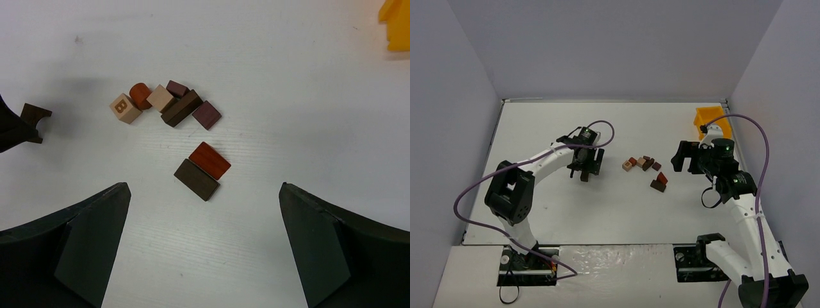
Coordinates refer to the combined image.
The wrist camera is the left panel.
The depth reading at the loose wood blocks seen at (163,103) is 13.8 inches.
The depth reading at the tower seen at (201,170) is 13.6 inches.
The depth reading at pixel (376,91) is 12.3 inches.
